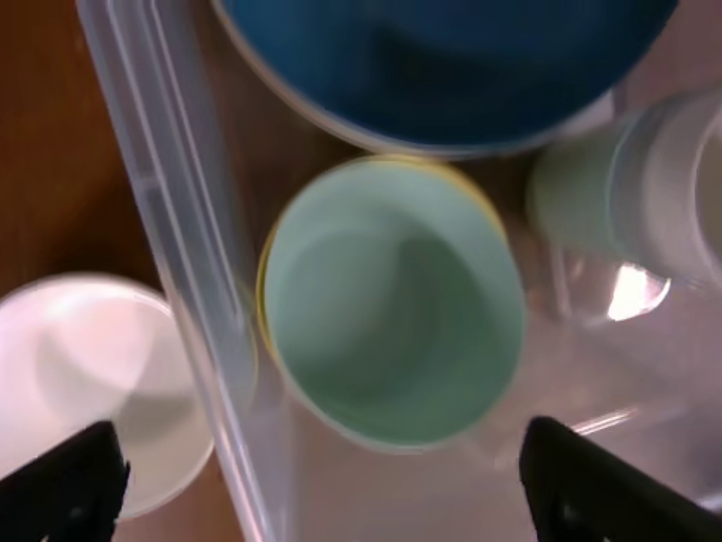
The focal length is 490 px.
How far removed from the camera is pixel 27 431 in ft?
0.784

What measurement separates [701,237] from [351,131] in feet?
0.423

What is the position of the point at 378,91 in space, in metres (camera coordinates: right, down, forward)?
(0.008, -0.088, 0.241)

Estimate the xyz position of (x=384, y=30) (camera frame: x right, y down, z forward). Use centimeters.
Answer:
(1.1, -11.9, 24.2)

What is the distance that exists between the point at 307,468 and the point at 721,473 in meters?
0.289

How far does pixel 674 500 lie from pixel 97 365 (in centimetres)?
26.8

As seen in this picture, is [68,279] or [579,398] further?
[579,398]

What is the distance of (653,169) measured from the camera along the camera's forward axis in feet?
0.574

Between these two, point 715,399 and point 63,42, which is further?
point 715,399

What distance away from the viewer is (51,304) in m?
0.249

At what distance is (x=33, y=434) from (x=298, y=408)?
141 millimetres

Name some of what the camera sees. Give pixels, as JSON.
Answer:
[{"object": "yellow bowl", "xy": [447, 167]}]

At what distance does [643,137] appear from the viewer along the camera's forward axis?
0.188m

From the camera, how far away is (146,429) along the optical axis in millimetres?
267

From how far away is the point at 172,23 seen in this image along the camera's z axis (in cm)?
24.0

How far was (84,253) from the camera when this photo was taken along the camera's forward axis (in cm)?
24.9

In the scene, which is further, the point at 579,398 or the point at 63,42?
the point at 579,398

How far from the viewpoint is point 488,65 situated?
243mm
